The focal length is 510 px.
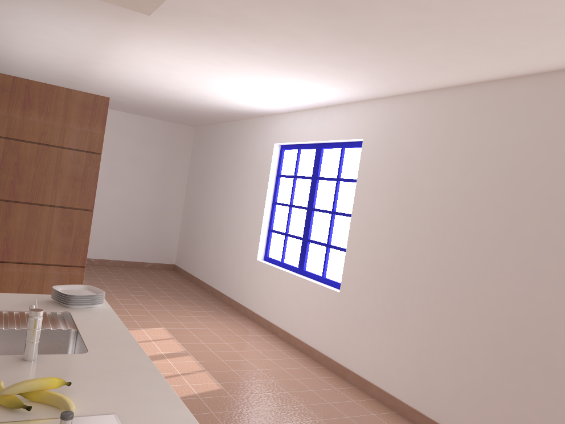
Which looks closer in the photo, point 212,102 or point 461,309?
point 461,309

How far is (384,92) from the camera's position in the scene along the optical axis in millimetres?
4256

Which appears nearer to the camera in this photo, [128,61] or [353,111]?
[128,61]

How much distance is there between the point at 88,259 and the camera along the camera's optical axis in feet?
26.4

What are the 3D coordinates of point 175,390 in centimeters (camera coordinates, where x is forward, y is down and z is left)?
(365, 129, 77)

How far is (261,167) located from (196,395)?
334 cm

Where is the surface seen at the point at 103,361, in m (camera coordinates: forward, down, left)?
(1.82, 0.54, 0.64)

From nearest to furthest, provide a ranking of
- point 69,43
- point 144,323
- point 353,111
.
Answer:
point 69,43 < point 353,111 < point 144,323

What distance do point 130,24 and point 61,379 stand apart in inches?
105

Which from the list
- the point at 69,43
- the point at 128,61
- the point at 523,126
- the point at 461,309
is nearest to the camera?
the point at 523,126

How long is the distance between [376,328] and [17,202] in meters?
2.86

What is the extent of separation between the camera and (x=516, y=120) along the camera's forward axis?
10.8 ft

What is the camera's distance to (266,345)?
5.10m

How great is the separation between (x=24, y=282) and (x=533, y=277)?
325cm

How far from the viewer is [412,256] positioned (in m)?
3.94

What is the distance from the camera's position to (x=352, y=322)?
14.6 feet

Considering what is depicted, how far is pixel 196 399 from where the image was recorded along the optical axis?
11.6 feet

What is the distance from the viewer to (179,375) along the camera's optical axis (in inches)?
155

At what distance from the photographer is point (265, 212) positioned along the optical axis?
6.15m

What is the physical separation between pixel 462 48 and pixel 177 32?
1861mm

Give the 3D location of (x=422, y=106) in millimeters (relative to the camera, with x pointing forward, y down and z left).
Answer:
(4029, -843, -1120)

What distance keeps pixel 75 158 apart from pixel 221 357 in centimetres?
217

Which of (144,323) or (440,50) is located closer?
(440,50)
